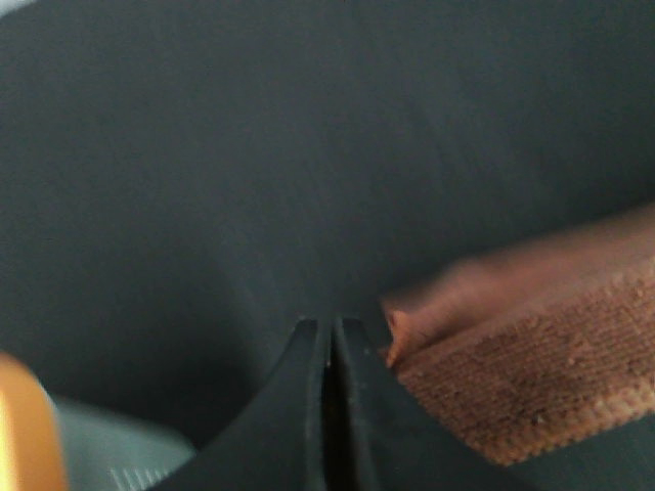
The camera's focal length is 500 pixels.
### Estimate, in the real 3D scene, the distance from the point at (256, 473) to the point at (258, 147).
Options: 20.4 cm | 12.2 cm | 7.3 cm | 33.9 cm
33.9 cm

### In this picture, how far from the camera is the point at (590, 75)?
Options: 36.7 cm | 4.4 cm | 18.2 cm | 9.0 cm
36.7 cm

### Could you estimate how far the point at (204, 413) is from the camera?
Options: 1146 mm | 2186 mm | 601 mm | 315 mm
315 mm

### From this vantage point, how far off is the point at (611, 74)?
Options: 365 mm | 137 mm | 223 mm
365 mm

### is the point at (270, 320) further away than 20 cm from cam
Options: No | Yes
Yes

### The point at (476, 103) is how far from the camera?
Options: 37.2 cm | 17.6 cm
37.2 cm

